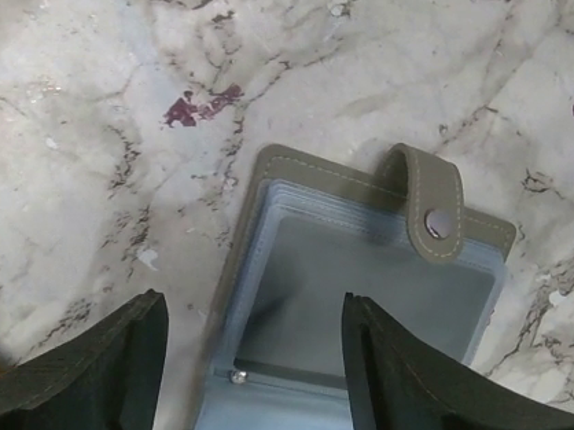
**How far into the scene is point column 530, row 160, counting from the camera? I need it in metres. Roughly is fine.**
0.21 metres

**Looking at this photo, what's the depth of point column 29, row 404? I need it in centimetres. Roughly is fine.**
7 centimetres

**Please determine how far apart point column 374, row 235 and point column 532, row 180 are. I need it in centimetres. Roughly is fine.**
7 centimetres

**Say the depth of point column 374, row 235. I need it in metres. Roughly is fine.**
0.18 metres

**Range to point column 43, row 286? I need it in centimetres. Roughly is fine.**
16 centimetres

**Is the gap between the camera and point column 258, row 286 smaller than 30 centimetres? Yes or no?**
yes

